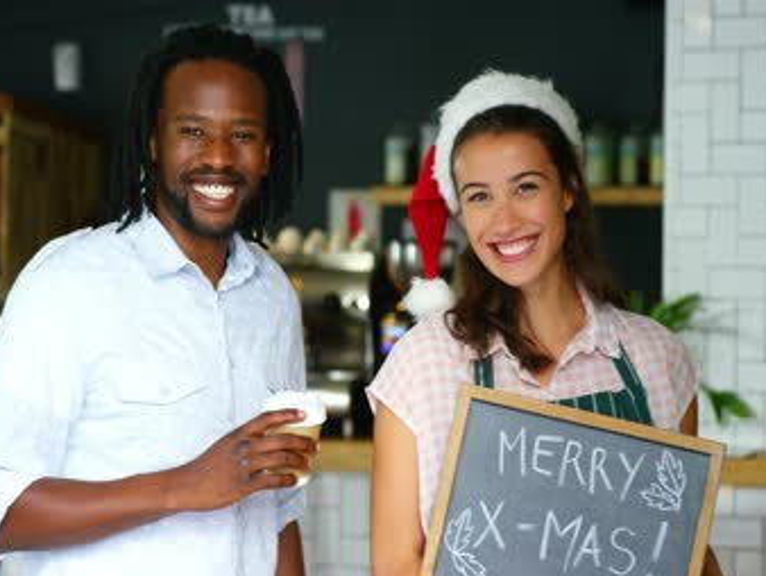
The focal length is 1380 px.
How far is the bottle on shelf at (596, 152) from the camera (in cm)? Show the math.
Edges: (598, 124), (599, 187)
Actual span ≈ 26.1 cm
Span in the image = √((599 − 598)² + (187 − 124)²) = 63 px
Distance from the camera = focal length × actual span / span in the image = 1380 × 26.1 / 63 = 571.7 cm
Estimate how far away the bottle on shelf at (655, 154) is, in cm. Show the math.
Edges: (657, 130), (656, 186)
Actual span ≈ 23.3 cm
Span in the image = √((657 − 656)² + (186 − 130)²) = 56 px
Distance from the camera = focal length × actual span / span in the image = 1380 × 23.3 / 56 = 574.2 cm
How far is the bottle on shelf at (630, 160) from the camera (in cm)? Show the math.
Edges: (631, 129), (629, 186)
Actual span ≈ 23.5 cm
Span in the image = √((631 − 629)² + (186 − 129)²) = 57 px
Distance from the camera = focal length × actual span / span in the image = 1380 × 23.5 / 57 = 568.9 cm
